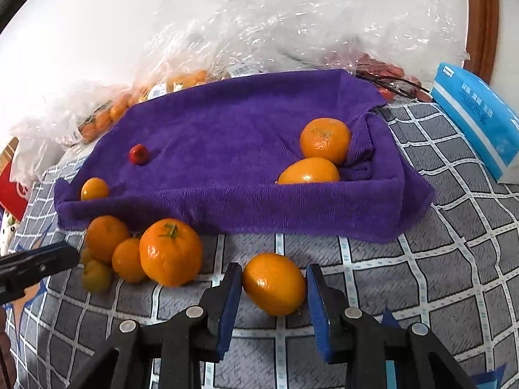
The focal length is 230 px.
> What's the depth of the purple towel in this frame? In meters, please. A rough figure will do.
I'd say 0.24 meters.
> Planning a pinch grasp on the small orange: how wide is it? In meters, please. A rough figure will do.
I'd put it at 0.04 meters.
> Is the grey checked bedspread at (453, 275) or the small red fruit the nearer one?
I'd say the grey checked bedspread.
